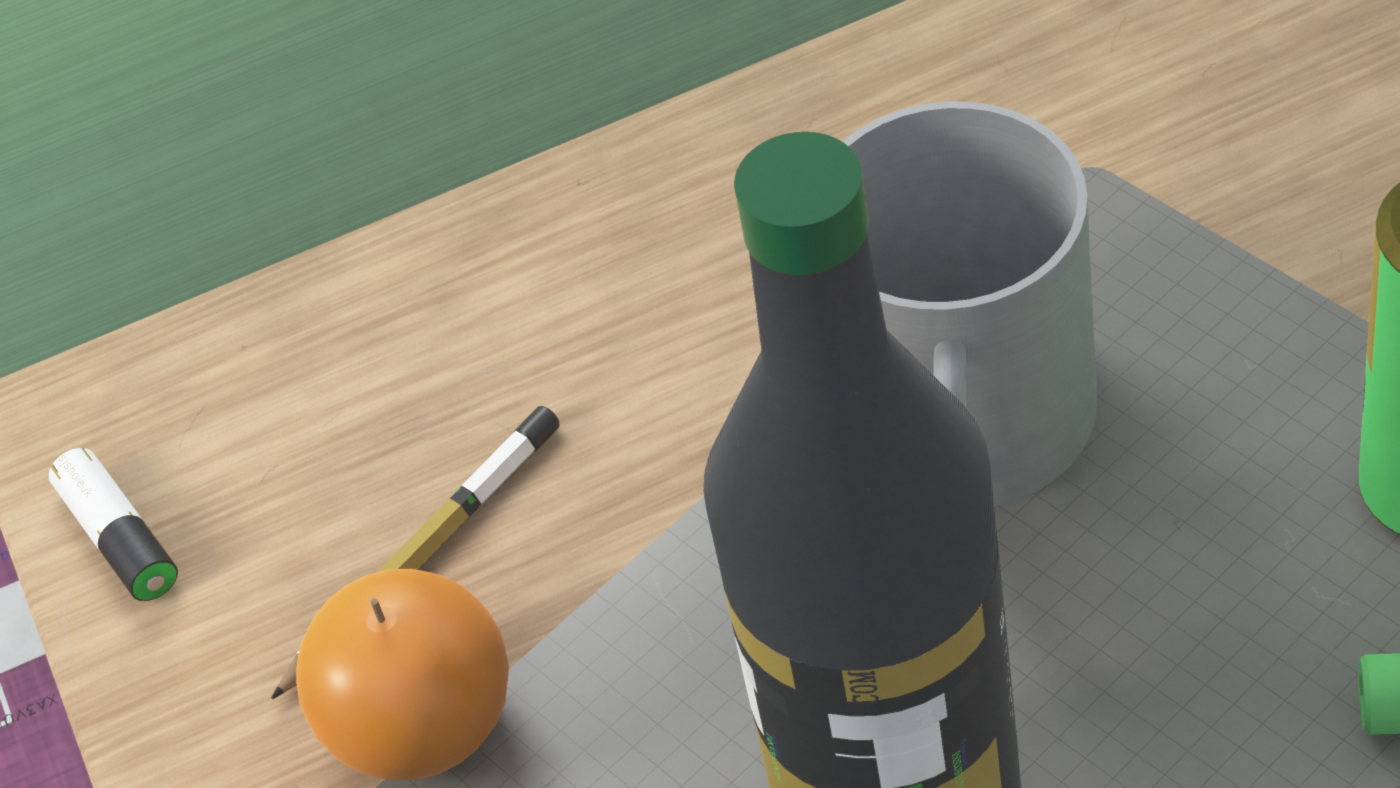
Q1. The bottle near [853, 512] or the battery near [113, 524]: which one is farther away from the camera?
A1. battery

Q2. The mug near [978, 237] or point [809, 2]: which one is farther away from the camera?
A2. point [809, 2]

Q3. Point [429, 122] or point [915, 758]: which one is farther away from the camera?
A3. point [429, 122]

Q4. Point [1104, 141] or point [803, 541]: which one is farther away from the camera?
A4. point [1104, 141]

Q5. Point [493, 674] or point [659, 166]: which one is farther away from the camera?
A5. point [659, 166]

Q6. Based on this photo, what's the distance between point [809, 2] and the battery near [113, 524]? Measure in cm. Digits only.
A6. 43.0

